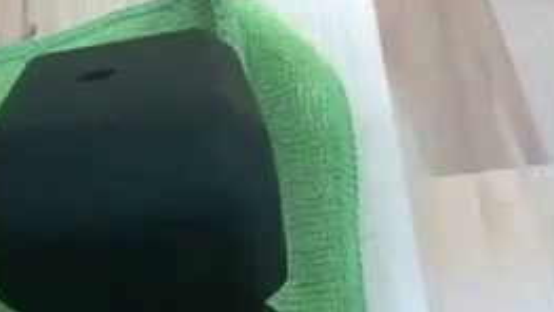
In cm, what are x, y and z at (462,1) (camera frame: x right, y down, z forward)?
(4.5, -3.8, 18.4)

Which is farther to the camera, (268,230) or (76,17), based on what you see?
(76,17)

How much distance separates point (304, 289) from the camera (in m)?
0.152

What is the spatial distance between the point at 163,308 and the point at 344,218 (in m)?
0.070

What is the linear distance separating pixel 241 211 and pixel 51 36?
0.116m

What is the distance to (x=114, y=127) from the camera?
0.096 meters

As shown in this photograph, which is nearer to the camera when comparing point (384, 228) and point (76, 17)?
point (384, 228)

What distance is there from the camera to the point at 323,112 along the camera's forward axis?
0.169 meters

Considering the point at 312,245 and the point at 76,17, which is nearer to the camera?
the point at 312,245

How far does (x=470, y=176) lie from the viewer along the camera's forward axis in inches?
6.52

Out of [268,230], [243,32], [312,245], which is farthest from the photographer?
[243,32]

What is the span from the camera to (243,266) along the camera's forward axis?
9.5 centimetres

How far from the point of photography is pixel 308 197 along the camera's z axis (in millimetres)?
161

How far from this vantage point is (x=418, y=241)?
0.160m

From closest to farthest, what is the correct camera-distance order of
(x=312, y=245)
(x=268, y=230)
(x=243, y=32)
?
(x=268, y=230) → (x=312, y=245) → (x=243, y=32)

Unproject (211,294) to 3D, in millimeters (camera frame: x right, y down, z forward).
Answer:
(-9, 19, 96)

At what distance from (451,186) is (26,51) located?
0.380 feet

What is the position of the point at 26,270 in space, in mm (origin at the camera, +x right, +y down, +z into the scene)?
(-35, 16, 90)

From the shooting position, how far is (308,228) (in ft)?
0.517

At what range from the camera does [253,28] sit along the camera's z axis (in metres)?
0.179
